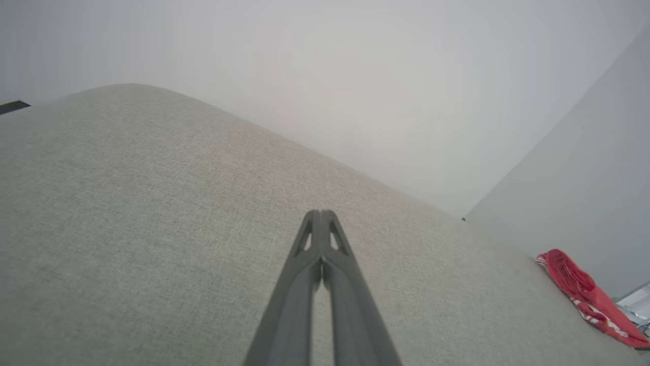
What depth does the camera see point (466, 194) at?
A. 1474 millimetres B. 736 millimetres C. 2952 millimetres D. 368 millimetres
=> B.
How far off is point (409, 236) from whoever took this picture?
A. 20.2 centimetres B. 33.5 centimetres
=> B.
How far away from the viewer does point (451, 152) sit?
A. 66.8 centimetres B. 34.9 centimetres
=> A.
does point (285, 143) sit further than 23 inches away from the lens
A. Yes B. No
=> B.
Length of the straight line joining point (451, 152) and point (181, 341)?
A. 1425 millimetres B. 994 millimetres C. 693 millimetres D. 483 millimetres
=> C.
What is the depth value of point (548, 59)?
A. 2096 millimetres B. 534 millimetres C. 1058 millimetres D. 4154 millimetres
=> B.
